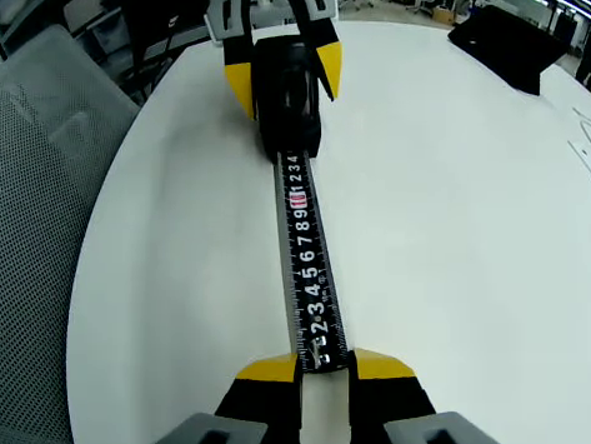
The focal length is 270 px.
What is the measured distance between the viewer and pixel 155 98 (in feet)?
1.03

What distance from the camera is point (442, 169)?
0.19 m

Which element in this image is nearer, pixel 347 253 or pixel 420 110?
pixel 347 253

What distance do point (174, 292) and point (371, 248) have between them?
0.414ft

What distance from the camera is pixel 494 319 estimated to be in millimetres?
119

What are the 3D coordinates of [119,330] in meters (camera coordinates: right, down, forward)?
(-0.120, 0.070, 0.138)

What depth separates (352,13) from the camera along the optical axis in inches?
117.46

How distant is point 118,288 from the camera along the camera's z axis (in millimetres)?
156

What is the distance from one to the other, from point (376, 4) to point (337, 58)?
17.208 ft

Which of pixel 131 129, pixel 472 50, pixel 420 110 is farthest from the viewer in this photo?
pixel 472 50

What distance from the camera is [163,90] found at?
1.071 feet

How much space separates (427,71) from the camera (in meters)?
0.29

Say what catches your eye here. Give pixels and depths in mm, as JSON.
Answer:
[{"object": "case", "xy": [286, 90], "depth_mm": 160}]

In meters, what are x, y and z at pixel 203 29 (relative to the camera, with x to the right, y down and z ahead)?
(-0.380, -0.755, 0.798)

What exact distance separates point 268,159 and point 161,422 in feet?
0.66

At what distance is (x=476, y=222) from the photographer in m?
0.16

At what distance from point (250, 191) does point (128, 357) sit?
0.471ft

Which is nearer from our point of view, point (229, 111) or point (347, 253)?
point (347, 253)
